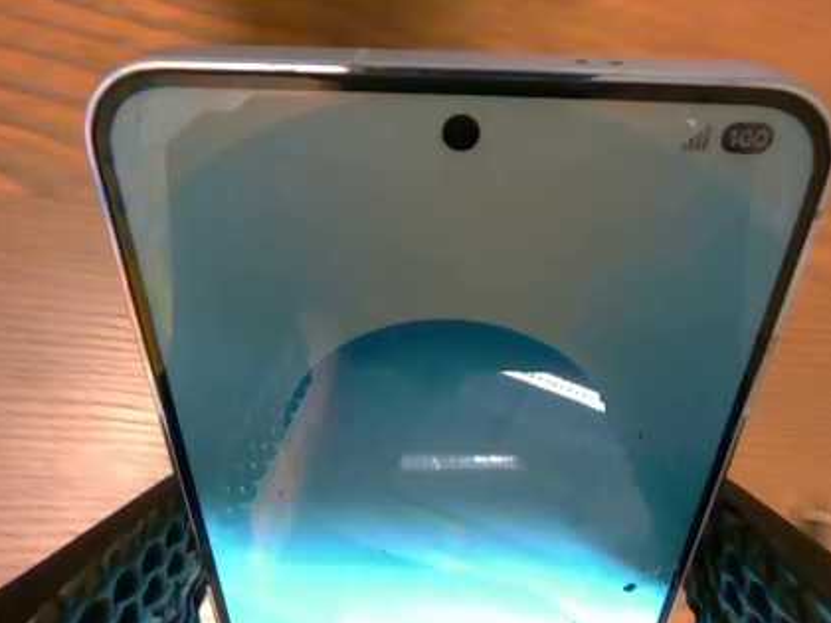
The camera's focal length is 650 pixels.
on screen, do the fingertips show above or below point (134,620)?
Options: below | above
above

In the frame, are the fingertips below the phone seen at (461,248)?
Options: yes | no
yes

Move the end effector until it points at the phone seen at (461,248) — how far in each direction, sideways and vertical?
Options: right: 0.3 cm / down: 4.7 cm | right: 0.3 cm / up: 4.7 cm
right: 0.3 cm / up: 4.7 cm

